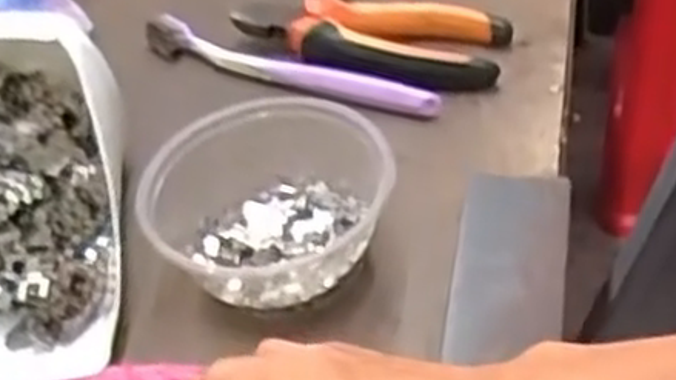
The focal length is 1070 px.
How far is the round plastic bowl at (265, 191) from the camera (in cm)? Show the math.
Opposite edges: (133, 197), (389, 197)
Real span ≈ 11.3 cm
Span in the image = 389 - 133 = 256 px
Depth = focal length · real span / span in the image = 1070 · 11.3 / 256 = 47.2 cm
